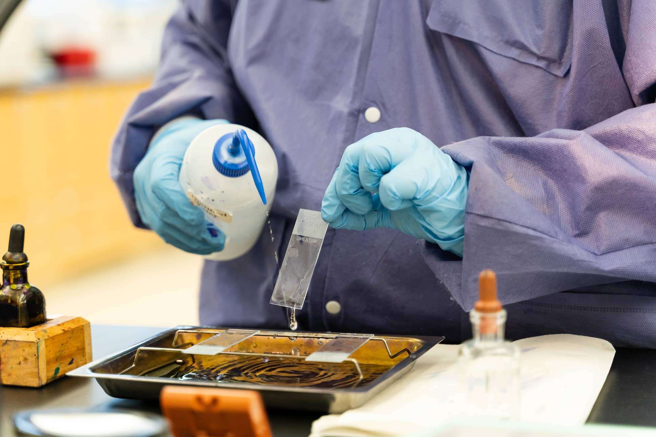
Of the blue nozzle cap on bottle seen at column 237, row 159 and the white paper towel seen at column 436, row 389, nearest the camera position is the white paper towel.
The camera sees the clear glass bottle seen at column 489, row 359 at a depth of 686 mm.
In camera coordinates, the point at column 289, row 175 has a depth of 973 mm.
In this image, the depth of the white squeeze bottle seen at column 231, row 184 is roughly 911 mm.
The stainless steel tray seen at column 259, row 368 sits 851 mm from the camera.
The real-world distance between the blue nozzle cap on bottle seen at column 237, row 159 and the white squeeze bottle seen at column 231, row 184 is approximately 22 mm.
